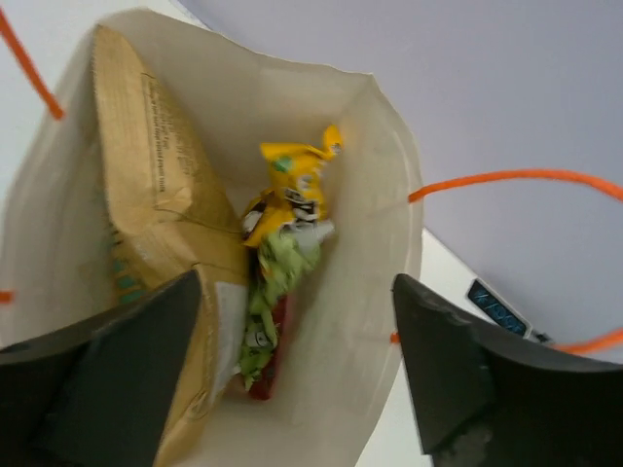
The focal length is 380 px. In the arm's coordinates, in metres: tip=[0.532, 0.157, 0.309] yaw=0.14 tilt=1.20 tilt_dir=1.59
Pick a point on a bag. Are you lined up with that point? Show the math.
Bag: pixel (243, 97)
Where the gripper would land, going straight down: (246, 311)
Error right in the picture: about -0.020 m
Error up in the picture: about 0.114 m
Picture right, in the arm's axes = (cos(yaw), sin(yaw)) = (cos(0.14), sin(0.14)) = (0.990, 0.140)
Picture up, in the arm's axes = (-sin(yaw), cos(yaw)) = (-0.140, 0.990)
Move = error right * picture right + error up * picture up = -0.020 * (0.990, 0.140) + 0.114 * (-0.140, 0.990) = (-0.036, 0.110) m
New position = tip + move = (0.532, 0.157) + (-0.036, 0.110) = (0.496, 0.267) m
Distance to move = sqrt((-0.036)^2 + 0.110^2) = 0.116 m
Lined up (within 0.02 m)? 0.116 >= 0.02, so no
